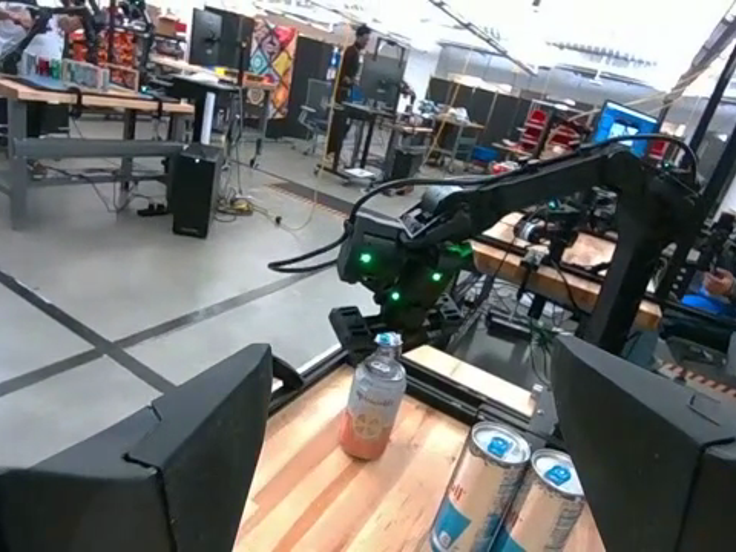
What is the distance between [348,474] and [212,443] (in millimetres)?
572

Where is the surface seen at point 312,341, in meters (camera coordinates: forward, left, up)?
(2.658, 0.303, -0.350)

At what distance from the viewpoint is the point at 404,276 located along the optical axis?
576 mm

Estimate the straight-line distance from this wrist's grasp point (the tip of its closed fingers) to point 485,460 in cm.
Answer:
35.2

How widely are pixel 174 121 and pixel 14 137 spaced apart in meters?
1.14

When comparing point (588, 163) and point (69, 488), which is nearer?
point (69, 488)

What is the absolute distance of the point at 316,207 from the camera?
5.23 metres

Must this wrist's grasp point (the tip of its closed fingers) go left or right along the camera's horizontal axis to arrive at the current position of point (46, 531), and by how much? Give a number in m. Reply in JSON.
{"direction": "left", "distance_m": 0.036}

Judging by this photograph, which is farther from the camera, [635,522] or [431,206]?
[431,206]

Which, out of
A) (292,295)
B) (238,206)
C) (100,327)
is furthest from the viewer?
(238,206)

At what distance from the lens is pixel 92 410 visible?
1.78m

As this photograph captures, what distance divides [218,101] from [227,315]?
228.6cm

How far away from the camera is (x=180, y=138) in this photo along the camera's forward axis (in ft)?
12.63

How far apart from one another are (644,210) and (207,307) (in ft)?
8.13

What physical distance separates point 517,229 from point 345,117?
4.69 m

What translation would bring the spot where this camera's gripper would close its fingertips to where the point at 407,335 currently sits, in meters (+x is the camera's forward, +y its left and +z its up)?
(0.560, -0.044, -0.059)

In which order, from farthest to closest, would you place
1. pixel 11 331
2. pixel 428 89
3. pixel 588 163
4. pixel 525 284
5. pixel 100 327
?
pixel 428 89, pixel 100 327, pixel 11 331, pixel 525 284, pixel 588 163

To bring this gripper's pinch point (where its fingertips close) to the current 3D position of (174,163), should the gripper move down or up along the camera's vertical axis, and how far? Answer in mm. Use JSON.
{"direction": "up", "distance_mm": 818}

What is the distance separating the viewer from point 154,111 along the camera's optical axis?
346.8cm

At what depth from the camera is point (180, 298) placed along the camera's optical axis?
2.74m

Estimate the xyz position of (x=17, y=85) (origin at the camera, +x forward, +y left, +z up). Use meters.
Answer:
(2.729, 1.979, 1.077)

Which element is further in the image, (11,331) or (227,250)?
(227,250)

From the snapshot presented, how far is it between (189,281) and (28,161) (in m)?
1.30

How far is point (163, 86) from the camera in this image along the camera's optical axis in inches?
148.63

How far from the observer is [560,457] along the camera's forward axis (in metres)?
0.44

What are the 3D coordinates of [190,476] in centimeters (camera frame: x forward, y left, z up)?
(6.9, 2.5, -2.8)

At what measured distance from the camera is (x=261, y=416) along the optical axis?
9.8cm
